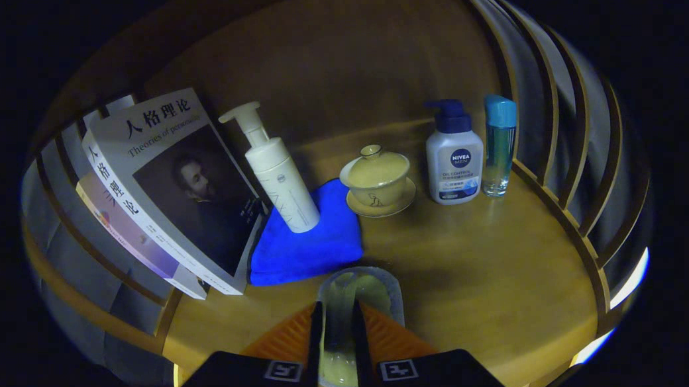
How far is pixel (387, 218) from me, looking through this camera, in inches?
around 10.0 in

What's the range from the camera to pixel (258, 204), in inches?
around 11.9 in

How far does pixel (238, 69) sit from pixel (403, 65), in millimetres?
around 206 mm

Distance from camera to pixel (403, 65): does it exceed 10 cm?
yes

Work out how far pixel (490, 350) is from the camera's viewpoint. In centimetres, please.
around 9.4 cm

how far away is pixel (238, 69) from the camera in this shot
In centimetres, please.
around 21.6 cm

